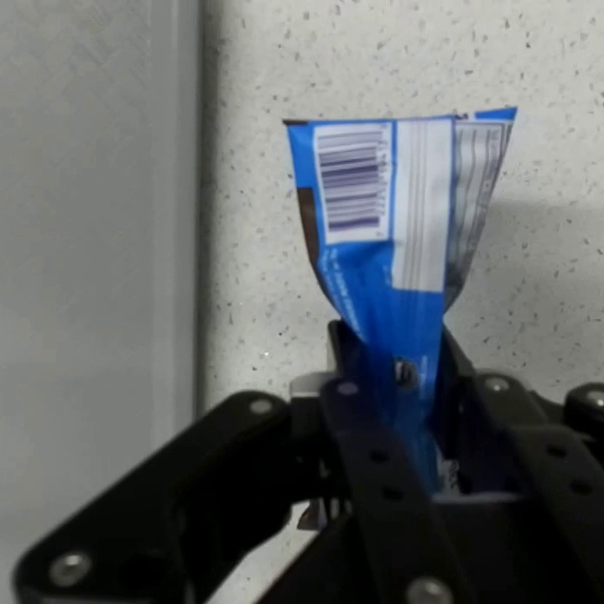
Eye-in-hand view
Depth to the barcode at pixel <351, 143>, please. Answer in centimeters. 13.9 cm
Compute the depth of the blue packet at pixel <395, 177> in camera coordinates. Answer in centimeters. 13.7 cm
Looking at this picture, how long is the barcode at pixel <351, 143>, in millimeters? 26 mm
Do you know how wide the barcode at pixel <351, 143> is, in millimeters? 16 mm
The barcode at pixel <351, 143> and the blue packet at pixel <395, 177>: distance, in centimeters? 1.3 cm
